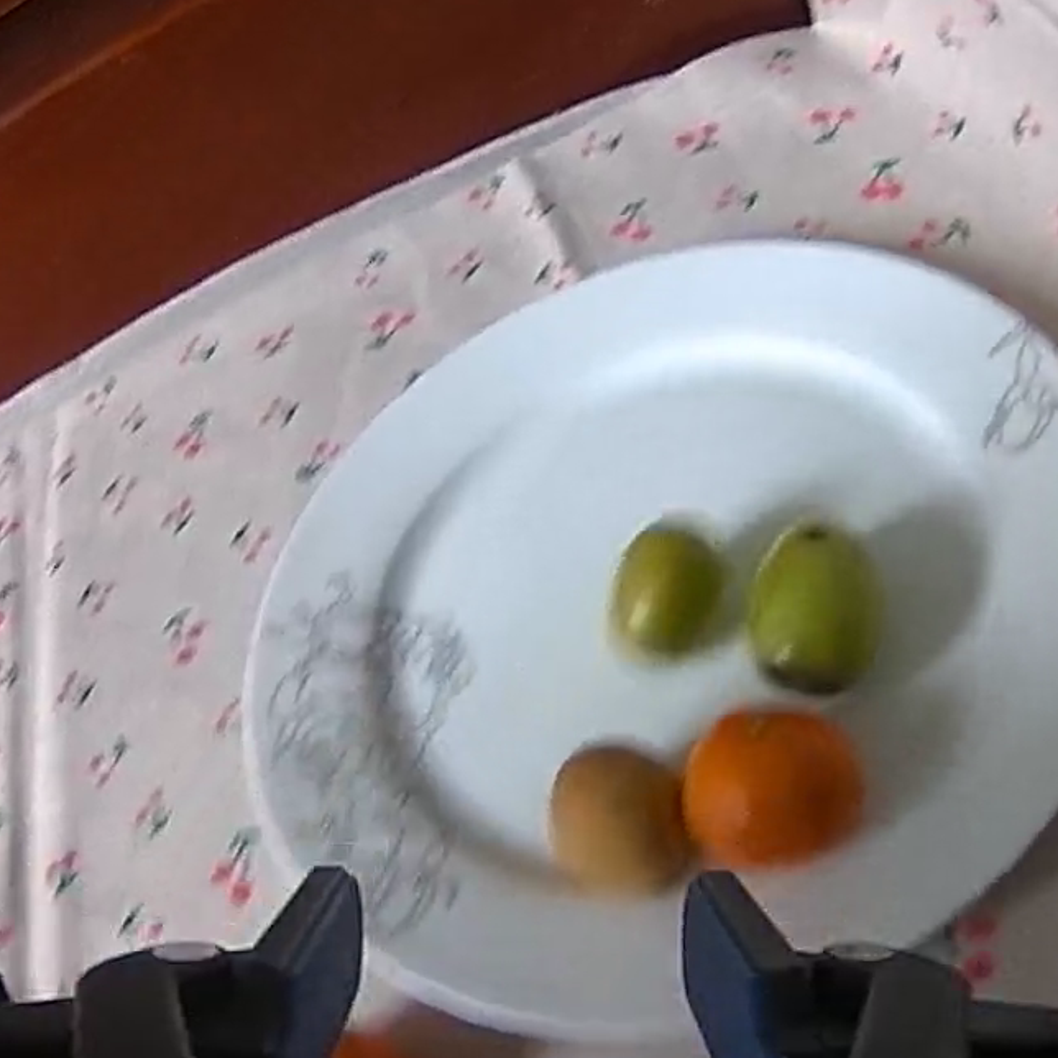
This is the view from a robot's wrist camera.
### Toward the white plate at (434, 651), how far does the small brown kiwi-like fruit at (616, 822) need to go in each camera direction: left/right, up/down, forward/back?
left: 1.5 inches, up: 1.1 inches and forward: 2.7 inches

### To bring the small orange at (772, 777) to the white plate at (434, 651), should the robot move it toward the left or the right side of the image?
left

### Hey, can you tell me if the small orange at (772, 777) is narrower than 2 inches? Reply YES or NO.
YES

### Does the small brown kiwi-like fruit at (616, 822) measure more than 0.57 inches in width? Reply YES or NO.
YES

